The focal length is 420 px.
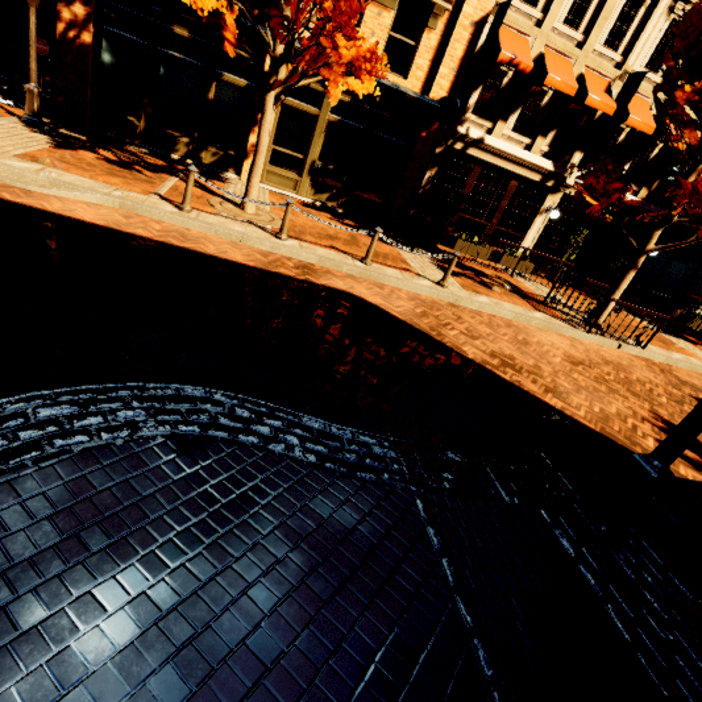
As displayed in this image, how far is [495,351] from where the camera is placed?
8080 millimetres

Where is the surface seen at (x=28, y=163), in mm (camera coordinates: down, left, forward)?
(-3454, 5992, 7580)

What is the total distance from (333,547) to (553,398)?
5.40 meters

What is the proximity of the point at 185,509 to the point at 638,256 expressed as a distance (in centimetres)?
1259

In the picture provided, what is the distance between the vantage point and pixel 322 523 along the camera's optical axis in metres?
3.02

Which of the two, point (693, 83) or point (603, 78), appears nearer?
point (693, 83)

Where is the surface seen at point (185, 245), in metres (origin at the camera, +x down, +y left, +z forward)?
(-1.81, 2.88, 7.18)

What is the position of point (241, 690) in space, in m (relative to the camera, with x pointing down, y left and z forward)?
(1.65, 0.53, 1.97)

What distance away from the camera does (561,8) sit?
13.4 metres

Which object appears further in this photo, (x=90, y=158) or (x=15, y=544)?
(x=90, y=158)

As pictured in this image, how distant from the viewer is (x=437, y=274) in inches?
447

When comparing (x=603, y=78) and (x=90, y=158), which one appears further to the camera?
(x=603, y=78)

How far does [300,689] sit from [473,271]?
12828 mm

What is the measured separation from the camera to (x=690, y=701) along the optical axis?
9.37 feet

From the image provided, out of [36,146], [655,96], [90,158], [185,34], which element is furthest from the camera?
[185,34]

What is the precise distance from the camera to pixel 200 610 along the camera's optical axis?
7.30 ft

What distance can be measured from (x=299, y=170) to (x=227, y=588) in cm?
1359

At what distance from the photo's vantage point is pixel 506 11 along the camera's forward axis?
1217 cm

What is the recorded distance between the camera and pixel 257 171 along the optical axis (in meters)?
9.66

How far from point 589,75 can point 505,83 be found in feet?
8.72

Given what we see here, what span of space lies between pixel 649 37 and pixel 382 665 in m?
18.9

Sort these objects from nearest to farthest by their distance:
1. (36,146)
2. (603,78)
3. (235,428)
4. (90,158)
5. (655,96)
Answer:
(235,428) → (36,146) → (90,158) → (655,96) → (603,78)

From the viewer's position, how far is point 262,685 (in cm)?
202
